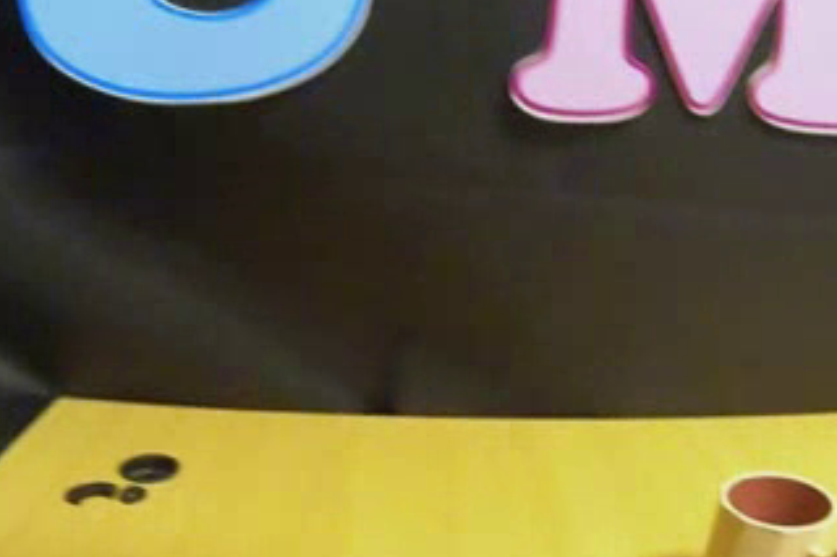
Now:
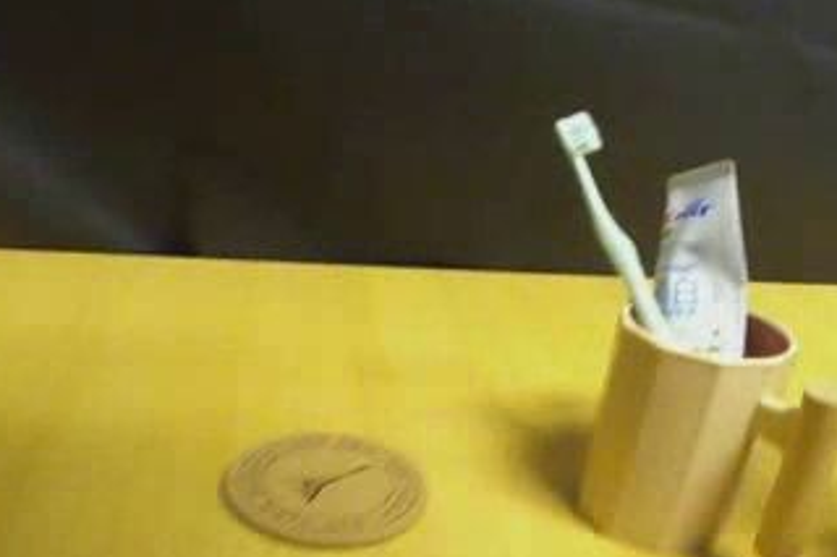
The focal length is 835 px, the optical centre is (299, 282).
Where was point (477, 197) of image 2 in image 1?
[631, 364]
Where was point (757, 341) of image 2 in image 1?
[807, 510]
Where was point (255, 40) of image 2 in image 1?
[457, 253]
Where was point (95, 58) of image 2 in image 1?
[328, 267]
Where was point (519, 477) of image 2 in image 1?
out of view
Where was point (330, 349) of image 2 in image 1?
[522, 503]
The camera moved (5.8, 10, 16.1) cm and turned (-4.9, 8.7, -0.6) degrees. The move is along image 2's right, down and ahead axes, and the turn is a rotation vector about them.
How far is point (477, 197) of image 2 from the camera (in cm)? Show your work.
Match in image 1: (631, 364)
Lens distortion: too large to triangulate
Depth ≈ 61.9 cm
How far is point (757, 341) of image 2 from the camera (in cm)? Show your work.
Match in image 1: (807, 510)
Lens distortion: too large to triangulate
Depth ≈ 32.3 cm
